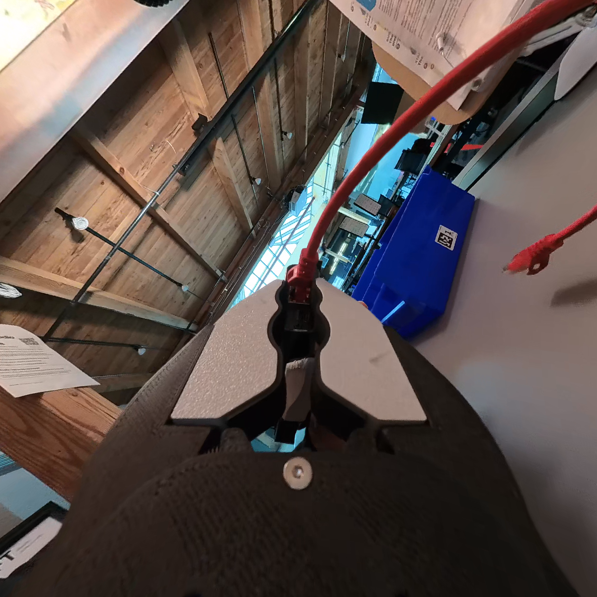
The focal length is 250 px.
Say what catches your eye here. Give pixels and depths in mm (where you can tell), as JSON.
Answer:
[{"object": "blue bin", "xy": [420, 258], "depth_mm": 351}, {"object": "red ethernet cord", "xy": [363, 172]}]

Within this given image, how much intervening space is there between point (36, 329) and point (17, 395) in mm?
2848

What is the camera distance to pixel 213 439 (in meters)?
0.06

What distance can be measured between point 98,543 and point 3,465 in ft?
13.37

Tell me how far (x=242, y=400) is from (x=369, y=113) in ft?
7.35

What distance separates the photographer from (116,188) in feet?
8.85

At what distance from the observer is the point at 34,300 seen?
252.1cm

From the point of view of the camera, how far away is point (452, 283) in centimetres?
34.8

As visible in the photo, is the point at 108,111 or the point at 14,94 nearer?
the point at 14,94

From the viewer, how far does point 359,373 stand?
76 millimetres

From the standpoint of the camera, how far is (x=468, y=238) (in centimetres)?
37.8

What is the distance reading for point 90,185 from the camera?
244.9cm

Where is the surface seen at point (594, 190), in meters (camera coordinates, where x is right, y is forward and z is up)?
(0.225, 0.191, 0.082)

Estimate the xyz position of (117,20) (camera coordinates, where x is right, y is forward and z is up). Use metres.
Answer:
(-1.083, 1.498, 1.665)

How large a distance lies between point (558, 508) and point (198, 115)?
3.95 meters

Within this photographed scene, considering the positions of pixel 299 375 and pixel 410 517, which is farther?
pixel 299 375

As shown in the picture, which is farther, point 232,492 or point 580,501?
point 580,501

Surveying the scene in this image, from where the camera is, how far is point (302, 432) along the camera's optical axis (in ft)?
0.95
